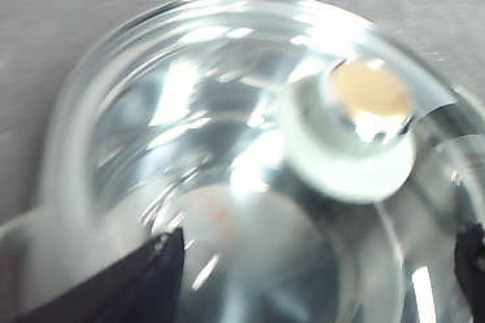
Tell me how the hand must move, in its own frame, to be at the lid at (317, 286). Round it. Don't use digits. left zero centimetres / down seventeen centimetres / forward twenty-two centimetres
